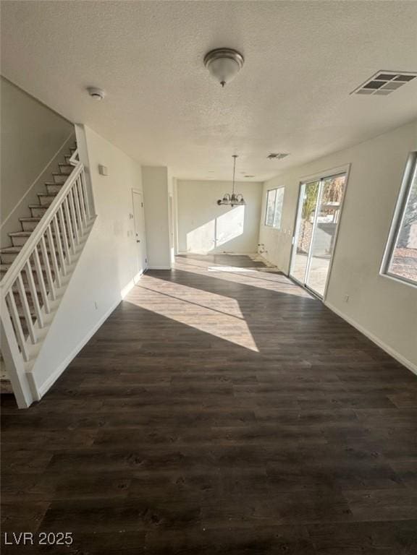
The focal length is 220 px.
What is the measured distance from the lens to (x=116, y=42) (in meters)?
1.38

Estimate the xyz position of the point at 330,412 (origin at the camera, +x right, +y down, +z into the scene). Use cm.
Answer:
(107, 119, 196)

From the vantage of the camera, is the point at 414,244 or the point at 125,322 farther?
the point at 125,322

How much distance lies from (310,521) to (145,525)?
932mm

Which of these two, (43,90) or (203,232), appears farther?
(203,232)

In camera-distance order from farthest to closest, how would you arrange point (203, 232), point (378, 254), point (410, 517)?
point (203, 232)
point (378, 254)
point (410, 517)

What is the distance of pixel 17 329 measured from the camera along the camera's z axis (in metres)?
1.88

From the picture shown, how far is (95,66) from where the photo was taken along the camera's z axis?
1619 mm

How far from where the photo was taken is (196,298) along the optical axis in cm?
438

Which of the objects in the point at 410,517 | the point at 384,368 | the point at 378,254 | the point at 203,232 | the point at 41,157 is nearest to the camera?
the point at 410,517

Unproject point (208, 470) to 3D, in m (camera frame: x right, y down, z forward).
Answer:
(0.00, 1.31, 1.50)

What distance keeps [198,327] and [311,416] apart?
1.81 meters

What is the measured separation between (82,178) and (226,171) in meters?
4.34

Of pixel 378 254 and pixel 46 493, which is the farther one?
pixel 378 254

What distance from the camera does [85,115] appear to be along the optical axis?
2.54 metres

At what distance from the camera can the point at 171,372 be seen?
7.87 ft

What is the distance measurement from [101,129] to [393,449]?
4573 millimetres

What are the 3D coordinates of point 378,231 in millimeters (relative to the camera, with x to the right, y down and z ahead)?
(2312, -626, 3029)

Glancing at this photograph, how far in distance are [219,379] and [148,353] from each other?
95cm

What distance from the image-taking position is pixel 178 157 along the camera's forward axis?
15.1ft

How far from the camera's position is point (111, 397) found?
2066 mm

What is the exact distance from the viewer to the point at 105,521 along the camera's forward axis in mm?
1249

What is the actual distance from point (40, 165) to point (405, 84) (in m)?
4.84
